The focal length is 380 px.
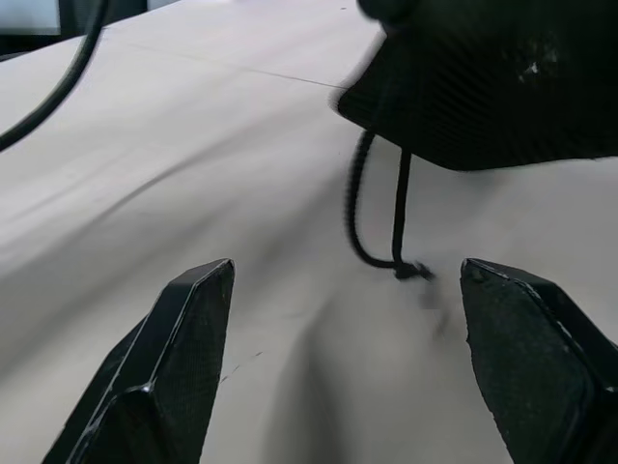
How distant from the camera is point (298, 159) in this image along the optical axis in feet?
0.660

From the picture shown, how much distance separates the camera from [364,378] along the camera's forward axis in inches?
4.39

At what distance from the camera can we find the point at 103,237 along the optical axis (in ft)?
0.580

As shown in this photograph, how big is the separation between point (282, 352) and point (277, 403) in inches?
0.65

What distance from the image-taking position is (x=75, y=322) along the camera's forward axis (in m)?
0.141

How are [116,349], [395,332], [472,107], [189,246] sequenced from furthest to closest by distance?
[189,246] → [395,332] → [472,107] → [116,349]

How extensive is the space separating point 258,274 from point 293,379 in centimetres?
4.5

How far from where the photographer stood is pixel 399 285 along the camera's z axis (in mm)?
133

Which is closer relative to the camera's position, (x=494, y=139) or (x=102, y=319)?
(x=494, y=139)

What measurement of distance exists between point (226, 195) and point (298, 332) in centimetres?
8.8

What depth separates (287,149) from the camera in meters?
0.211

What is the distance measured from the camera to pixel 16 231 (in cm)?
19.1

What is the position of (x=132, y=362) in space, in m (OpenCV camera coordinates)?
(-0.027, 0.020, 0.061)

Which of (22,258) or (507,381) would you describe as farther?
(22,258)

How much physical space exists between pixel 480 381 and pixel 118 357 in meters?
0.075

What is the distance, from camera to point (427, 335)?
0.388ft

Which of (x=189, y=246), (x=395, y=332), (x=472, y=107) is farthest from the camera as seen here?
(x=189, y=246)

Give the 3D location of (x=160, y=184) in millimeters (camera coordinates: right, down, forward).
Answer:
(-76, -27, 204)

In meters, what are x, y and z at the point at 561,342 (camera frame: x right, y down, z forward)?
(0.043, 0.018, 0.062)

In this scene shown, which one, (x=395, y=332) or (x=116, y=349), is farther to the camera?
(x=395, y=332)

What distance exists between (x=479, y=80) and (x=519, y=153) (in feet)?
0.074

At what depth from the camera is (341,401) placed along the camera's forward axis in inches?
4.25

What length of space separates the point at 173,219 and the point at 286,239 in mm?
59
